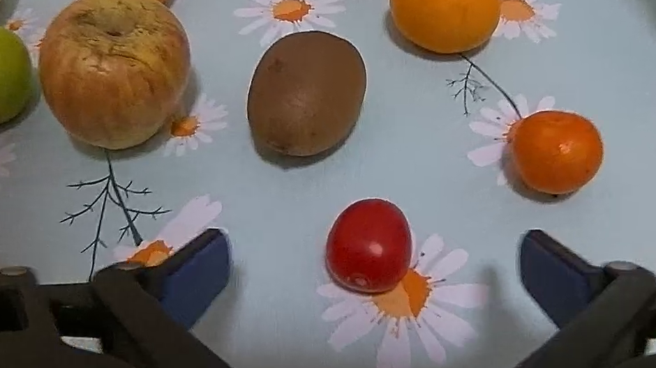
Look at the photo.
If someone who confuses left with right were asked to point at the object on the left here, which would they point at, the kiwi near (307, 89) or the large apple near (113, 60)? the kiwi
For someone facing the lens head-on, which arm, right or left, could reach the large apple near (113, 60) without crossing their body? right
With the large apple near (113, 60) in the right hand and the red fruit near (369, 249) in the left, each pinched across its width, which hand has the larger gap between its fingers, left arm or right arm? right arm
